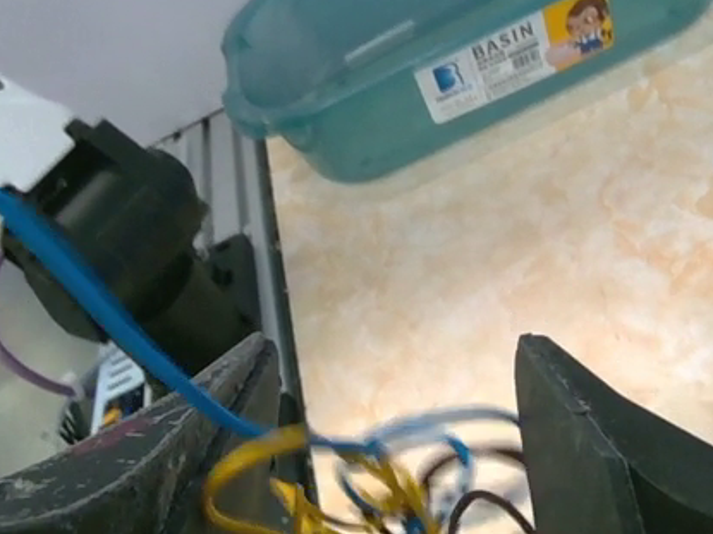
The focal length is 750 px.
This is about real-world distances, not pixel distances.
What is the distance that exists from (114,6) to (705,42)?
46.3 cm

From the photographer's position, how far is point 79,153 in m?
0.364

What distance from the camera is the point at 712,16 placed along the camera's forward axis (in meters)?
0.468

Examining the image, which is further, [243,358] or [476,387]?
[476,387]

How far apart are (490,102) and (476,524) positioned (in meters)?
0.267

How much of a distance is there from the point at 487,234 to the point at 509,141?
0.272 feet

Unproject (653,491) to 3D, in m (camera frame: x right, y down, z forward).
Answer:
(0.029, 0.022, 0.071)

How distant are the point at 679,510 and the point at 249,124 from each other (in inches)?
16.85

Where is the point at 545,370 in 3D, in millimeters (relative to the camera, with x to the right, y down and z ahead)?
(31, 17, 121)

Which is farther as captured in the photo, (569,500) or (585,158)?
(585,158)

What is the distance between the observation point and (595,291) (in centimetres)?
36.2

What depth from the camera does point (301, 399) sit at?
410 millimetres

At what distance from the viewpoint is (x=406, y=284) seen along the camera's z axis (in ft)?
1.408

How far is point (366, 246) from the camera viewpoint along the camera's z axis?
46.8 centimetres

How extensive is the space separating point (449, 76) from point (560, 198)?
102mm

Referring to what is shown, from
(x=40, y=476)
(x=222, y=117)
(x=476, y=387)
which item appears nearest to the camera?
(x=40, y=476)

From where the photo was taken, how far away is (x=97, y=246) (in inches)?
13.88

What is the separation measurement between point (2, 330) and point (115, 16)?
0.270 meters

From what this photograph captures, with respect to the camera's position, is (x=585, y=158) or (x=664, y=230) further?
(x=585, y=158)

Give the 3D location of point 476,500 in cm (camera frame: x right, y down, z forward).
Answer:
(5.2, 10.0, 31.7)

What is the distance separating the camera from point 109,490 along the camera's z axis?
0.077 metres

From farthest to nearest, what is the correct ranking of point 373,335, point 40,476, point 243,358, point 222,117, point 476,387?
point 222,117, point 373,335, point 476,387, point 243,358, point 40,476

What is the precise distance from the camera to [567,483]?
0.345ft
